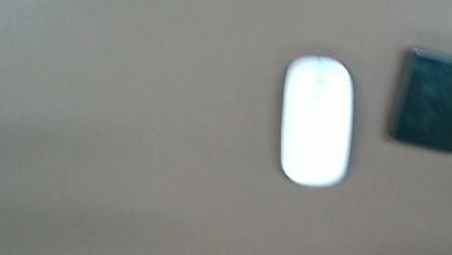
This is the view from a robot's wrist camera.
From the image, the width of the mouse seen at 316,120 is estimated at 6.3 cm.
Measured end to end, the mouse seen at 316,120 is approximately 11.5 cm.
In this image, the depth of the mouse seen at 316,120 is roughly 46.8 cm.
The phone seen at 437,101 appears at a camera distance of 47.9 cm.
